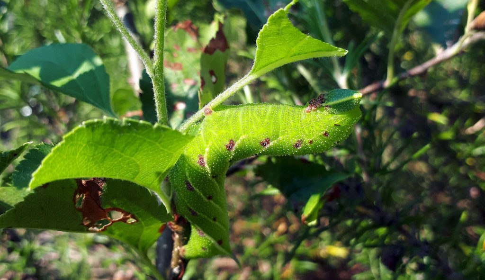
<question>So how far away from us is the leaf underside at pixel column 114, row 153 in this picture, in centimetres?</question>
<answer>11.7 centimetres</answer>
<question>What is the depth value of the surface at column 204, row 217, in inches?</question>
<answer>6.0 inches</answer>
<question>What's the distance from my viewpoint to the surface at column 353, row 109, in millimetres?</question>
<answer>131 millimetres</answer>
